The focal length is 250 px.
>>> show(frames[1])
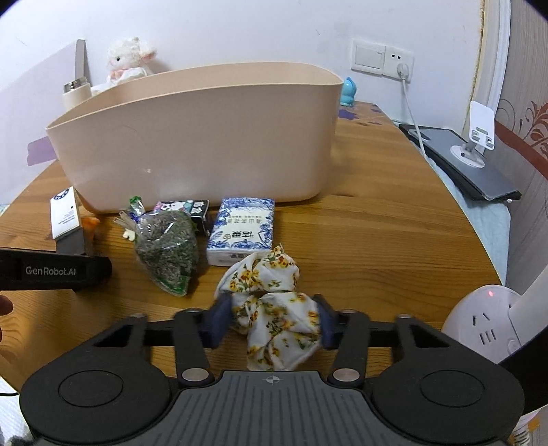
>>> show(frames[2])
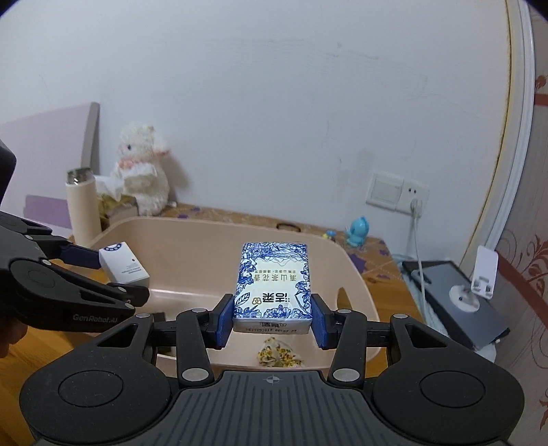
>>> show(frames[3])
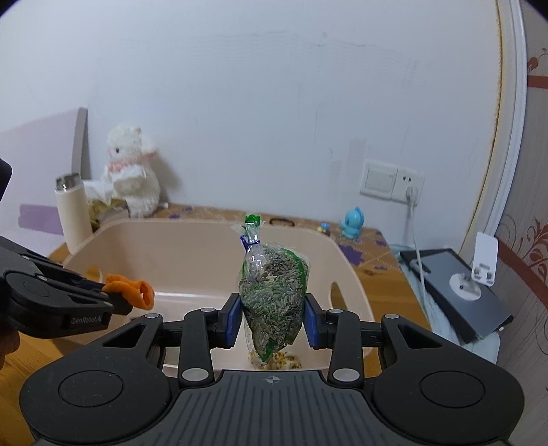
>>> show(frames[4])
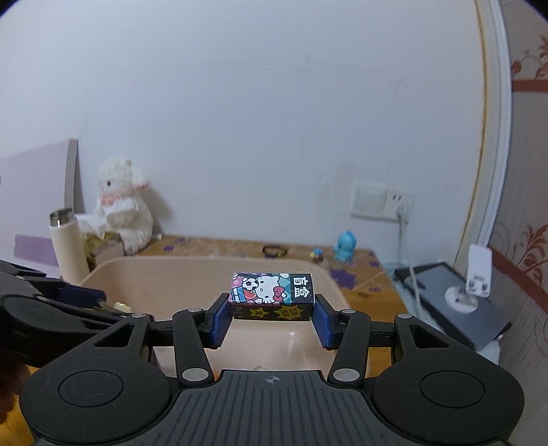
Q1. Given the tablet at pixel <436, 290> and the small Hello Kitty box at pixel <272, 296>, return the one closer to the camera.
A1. small Hello Kitty box

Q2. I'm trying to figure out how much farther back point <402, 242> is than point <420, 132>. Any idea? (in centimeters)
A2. 12.6

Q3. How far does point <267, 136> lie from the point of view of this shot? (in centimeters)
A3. 55.2

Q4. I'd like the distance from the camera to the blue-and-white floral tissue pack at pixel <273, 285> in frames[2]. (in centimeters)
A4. 13.2

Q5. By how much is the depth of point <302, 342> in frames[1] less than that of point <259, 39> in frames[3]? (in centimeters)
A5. 33.7

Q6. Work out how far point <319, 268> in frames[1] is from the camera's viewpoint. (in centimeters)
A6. 19.2

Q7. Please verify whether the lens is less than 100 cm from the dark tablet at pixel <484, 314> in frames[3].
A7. Yes

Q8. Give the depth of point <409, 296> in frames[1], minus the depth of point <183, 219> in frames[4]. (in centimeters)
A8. -47.2

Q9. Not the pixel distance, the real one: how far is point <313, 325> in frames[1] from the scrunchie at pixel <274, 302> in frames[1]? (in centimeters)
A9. 2.2

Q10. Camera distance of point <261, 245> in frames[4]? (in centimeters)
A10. 63.9

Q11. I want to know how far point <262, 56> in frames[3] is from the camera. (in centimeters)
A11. 46.6

